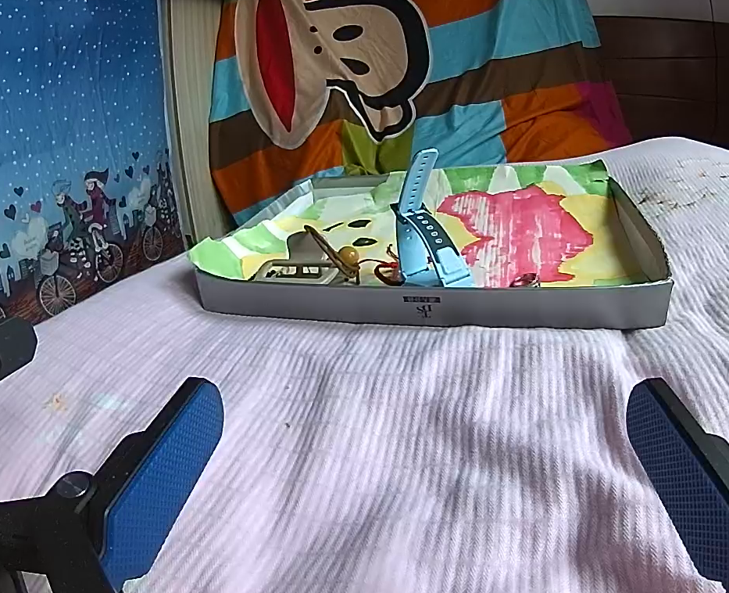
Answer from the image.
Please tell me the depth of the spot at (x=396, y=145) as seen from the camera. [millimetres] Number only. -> 1388
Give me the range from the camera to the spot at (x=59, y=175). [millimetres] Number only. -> 870
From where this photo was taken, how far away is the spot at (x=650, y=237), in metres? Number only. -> 0.324
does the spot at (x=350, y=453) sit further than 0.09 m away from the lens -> yep
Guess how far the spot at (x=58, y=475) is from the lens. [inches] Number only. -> 7.8
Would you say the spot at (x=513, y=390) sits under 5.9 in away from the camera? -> nope
